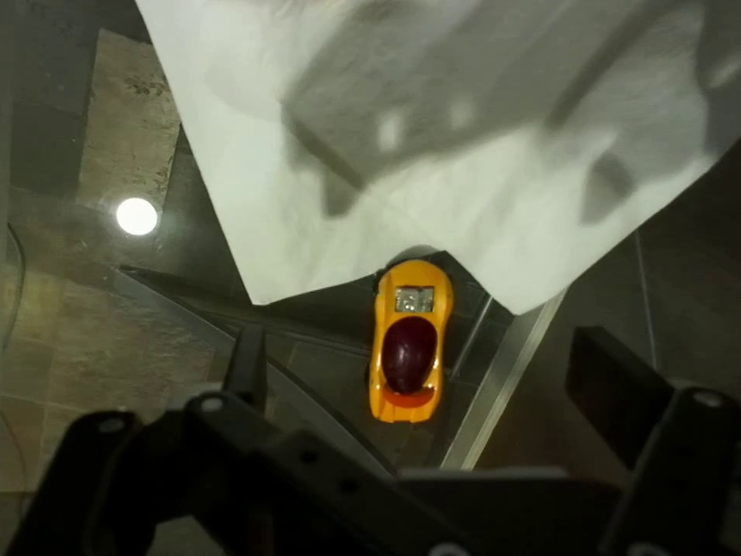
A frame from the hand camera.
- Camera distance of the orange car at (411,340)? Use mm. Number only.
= 223
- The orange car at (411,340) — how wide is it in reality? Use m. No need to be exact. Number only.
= 0.03
